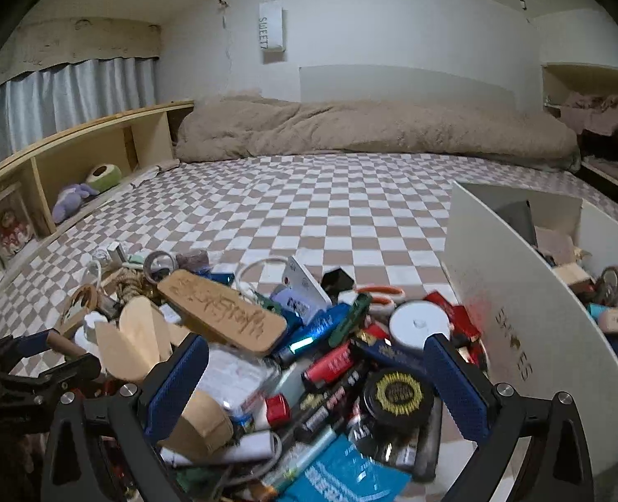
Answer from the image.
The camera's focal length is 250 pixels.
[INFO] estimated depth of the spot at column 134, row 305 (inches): 7.5
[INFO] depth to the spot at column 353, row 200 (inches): 20.0
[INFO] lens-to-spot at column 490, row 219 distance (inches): 6.7
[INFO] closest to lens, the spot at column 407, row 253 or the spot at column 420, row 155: spot at column 407, row 253
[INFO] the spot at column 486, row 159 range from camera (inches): 30.8
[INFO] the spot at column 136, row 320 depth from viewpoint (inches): 7.1
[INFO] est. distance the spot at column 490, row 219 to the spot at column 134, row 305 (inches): 12.6
